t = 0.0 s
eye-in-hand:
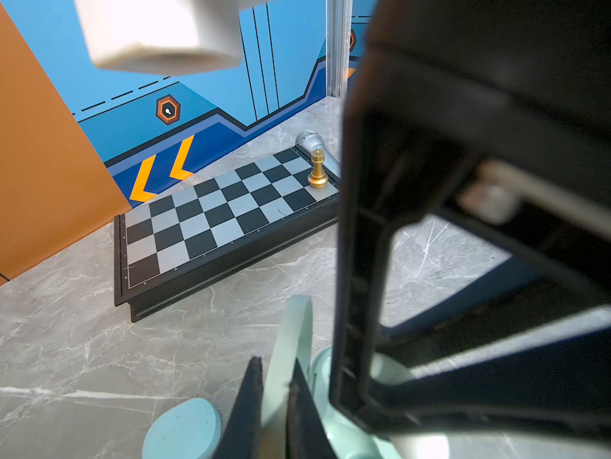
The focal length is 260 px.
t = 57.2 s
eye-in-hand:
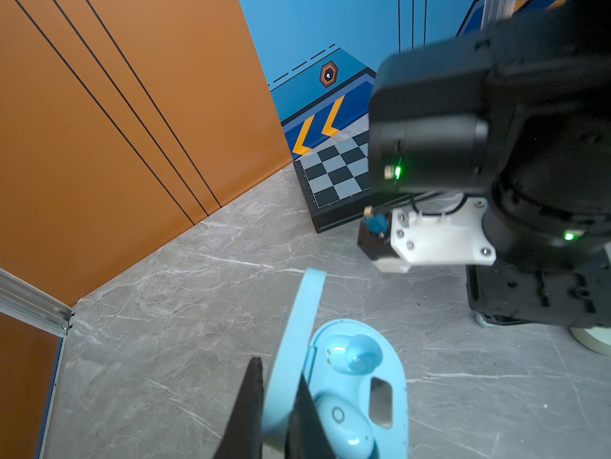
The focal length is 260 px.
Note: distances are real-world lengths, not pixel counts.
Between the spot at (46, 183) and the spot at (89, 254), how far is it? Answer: approx. 155 millimetres
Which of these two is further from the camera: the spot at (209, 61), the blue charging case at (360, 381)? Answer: the spot at (209, 61)
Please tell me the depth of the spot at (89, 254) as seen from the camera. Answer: approx. 481 millimetres
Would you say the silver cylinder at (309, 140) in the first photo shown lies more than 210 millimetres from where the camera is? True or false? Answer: true
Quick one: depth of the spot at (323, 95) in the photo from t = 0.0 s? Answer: approx. 726 millimetres
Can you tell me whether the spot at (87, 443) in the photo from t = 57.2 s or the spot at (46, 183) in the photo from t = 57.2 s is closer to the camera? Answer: the spot at (87, 443) in the photo from t = 57.2 s
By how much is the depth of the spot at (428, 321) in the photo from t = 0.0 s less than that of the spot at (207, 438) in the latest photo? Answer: 210 millimetres
